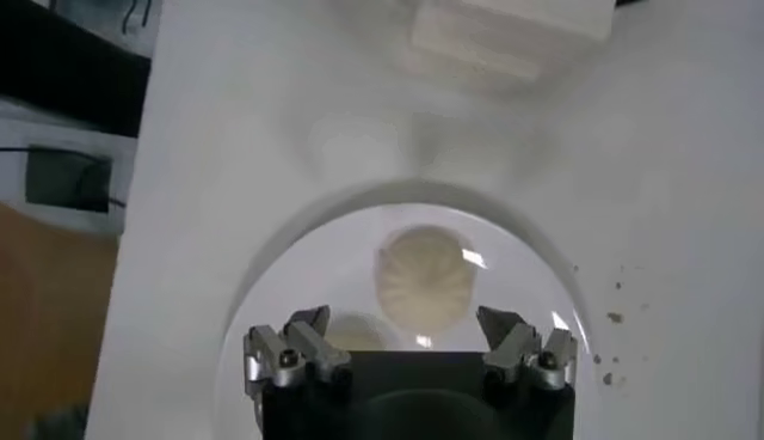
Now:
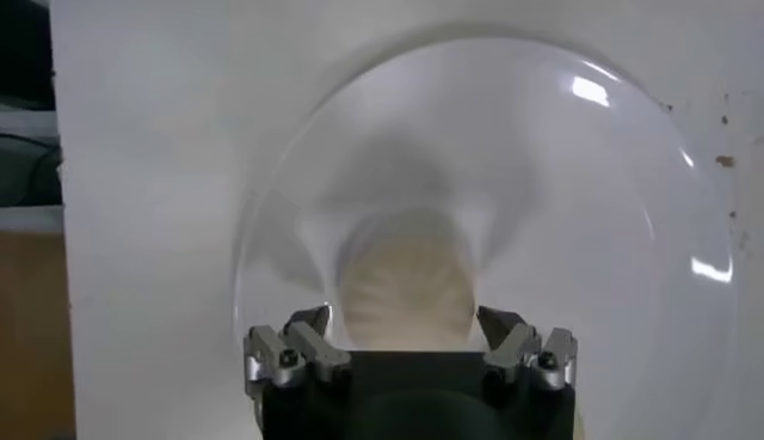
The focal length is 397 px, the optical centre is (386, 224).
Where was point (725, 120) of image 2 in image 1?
[618, 285]
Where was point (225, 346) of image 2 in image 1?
[200, 388]
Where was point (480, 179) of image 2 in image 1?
[414, 300]
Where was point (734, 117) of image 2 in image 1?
[626, 284]
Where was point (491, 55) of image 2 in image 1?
[436, 213]
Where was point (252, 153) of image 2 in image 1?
[251, 251]
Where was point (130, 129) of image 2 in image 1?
[170, 219]
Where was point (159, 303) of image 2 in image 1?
[161, 347]
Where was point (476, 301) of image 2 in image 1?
hidden
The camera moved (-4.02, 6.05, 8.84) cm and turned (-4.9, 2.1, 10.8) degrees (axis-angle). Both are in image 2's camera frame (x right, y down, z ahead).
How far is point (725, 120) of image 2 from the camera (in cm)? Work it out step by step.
Same point in image 1: (618, 285)
Lens distortion: small
Corrected for the turn = (618, 285) rotated by (4.9, -2.1, -10.8) degrees = (602, 208)
Shift in x = 602 - 725 = -123 px
Pixels from centre = 602 - 386 = 216 px
Depth = (focal length · move right - pixels from centre · move ahead) / shift = (397 · (-4.02) - 216 · 8.84) / (-123) = (-1595.94 - 1909.44) / (-123) = -3505.38 / (-123) = 28.5 cm
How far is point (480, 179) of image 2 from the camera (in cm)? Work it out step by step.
Same point in image 1: (414, 300)
Lens distortion: small
Corrected for the turn = (414, 300) rotated by (4.9, -2.1, -10.8) degrees = (410, 260)
Shift in y = 260 - 179 = 81 px
Pixels from centre = 260 - 224 = 36 px
Depth = (focal length · move down - pixels from centre · move ahead) / shift = (397 · 6.05 - 36 · 8.84) / 81 = (2401.85 - 318.24) / 81 = 2083.61 / 81 = 25.7 cm
